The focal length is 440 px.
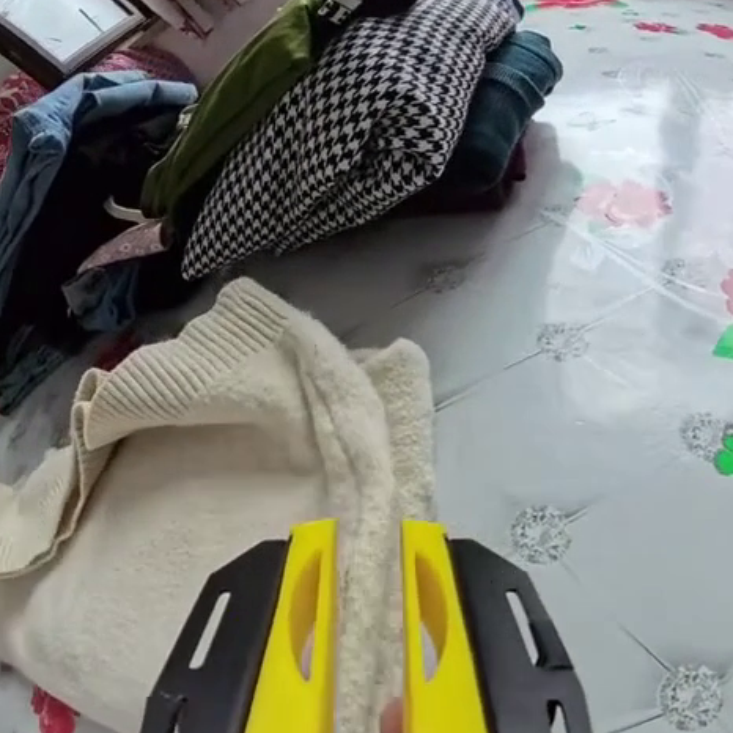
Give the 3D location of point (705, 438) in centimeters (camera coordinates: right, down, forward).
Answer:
(20.4, 2.5, 22.4)

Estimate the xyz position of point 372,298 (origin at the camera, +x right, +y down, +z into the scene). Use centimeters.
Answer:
(0.5, -6.2, 41.1)

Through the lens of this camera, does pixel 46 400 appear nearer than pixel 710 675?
No

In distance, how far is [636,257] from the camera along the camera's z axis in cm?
32.8

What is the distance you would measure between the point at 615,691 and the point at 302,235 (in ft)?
1.472

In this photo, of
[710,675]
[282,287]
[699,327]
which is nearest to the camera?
[710,675]

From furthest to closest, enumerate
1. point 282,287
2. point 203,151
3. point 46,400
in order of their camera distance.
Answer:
point 46,400 → point 282,287 → point 203,151

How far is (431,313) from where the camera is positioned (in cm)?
36.8

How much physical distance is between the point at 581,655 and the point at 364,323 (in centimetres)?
30.3

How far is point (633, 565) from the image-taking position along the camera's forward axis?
197 millimetres

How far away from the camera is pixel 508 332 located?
32.7cm

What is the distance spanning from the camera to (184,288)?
0.577m

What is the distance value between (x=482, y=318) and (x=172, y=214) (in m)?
0.318

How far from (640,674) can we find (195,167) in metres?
0.492

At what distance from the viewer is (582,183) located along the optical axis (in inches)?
15.90

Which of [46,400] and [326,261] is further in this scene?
[46,400]

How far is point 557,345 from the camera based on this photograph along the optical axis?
0.997 feet

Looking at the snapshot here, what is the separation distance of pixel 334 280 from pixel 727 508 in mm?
379

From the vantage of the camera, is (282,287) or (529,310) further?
(282,287)

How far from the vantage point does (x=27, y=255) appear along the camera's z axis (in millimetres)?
506

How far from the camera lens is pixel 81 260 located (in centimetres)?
52.2

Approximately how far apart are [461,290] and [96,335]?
63.5 cm

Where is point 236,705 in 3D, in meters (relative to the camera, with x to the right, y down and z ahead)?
(-0.022, 0.053, 0.055)
